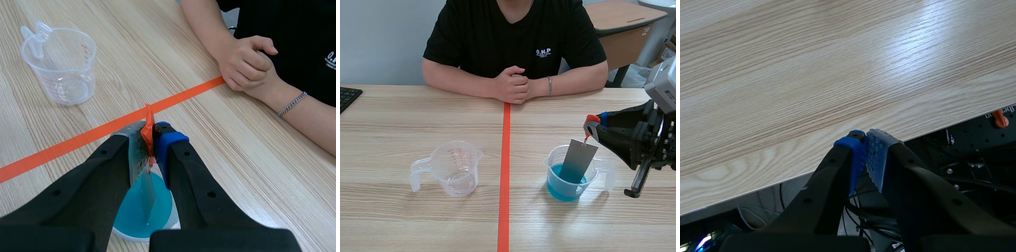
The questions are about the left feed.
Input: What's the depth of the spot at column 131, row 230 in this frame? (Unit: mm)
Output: approximately 226 mm
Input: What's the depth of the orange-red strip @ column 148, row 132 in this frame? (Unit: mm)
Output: approximately 118 mm
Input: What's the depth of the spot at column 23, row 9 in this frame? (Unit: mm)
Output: approximately 436 mm
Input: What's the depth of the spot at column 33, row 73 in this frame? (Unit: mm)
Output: approximately 350 mm
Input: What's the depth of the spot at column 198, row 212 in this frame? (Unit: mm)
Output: approximately 61 mm
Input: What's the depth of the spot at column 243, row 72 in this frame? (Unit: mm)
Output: approximately 386 mm
